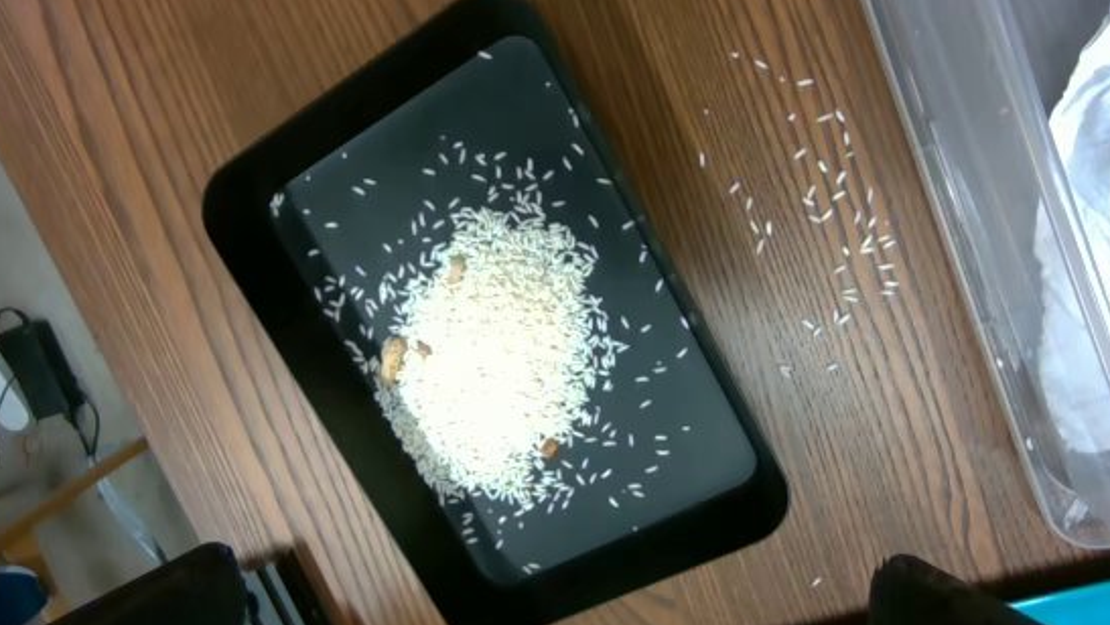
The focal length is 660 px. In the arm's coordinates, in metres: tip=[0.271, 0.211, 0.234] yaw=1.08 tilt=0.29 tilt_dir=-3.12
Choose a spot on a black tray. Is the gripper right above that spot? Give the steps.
Black tray: pixel (469, 90)
Spot straight below the gripper: (628, 320)
Offset right in the picture ≈ -0.080 m
Offset up in the picture ≈ 0.109 m
Picture right, in the arm's axes = (cos(yaw), sin(yaw)) = (cos(1.08), sin(1.08)) = (0.471, 0.882)
Picture up, in the arm's axes = (-sin(yaw), cos(yaw)) = (-0.882, 0.471)
Move = offset right × picture right + offset up × picture up = -0.080 × (0.471, 0.882) + 0.109 × (-0.882, 0.471) = (-0.134, -0.019) m
New position = tip + move = (0.271, 0.211) + (-0.134, -0.019) = (0.137, 0.192) m
Length of the move = √((-0.134)² + (-0.019)²) = 0.135 m
Lined up (within 0.02 m)? 0.135 ≥ 0.02, so no
